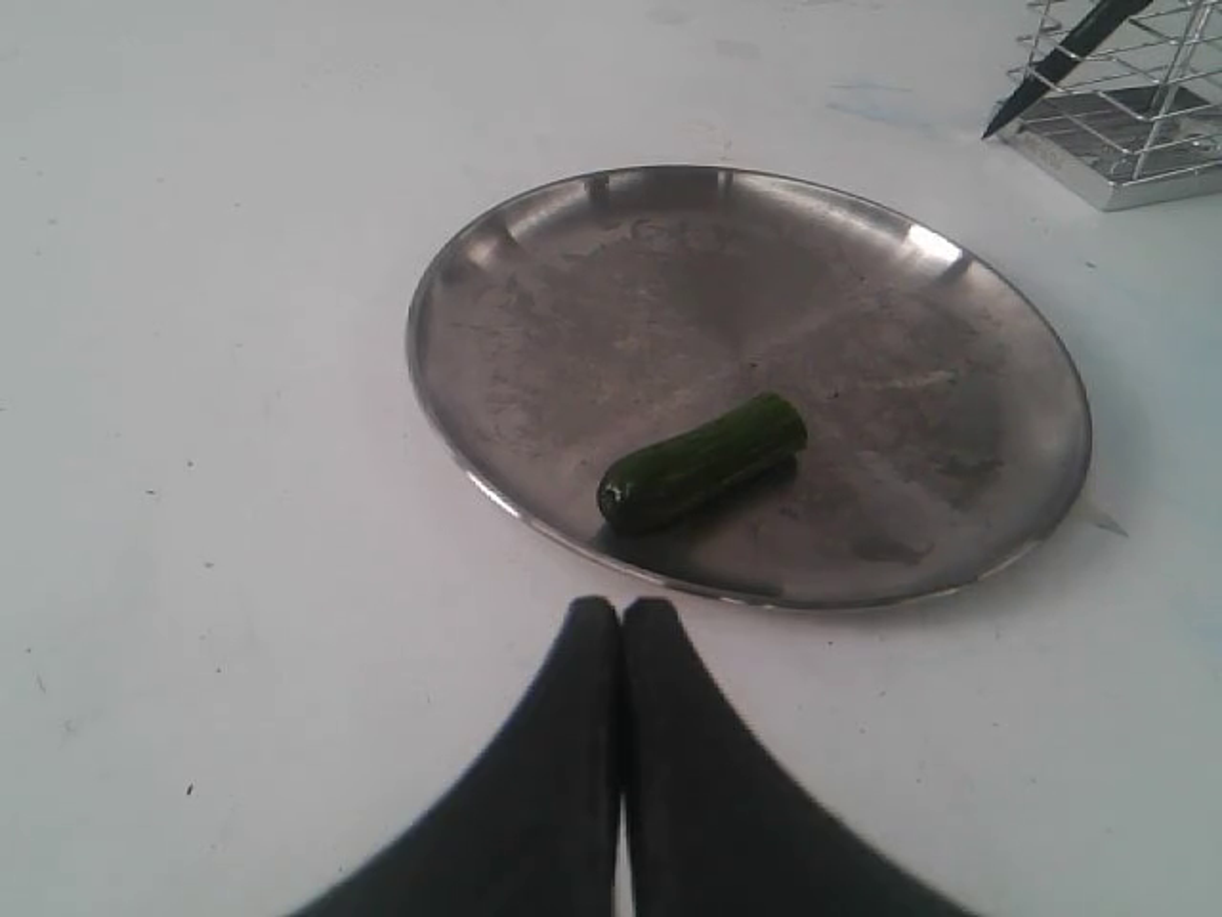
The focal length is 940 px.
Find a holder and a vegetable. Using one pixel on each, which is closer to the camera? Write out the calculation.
Holder: pixel (1127, 107), depth ≈ 59.3 cm
Vegetable: pixel (699, 463), depth ≈ 31.3 cm
Depths: 31.3 < 59.3
Closer: vegetable
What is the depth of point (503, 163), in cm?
48.7
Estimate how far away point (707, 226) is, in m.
0.439
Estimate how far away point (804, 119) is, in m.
0.566
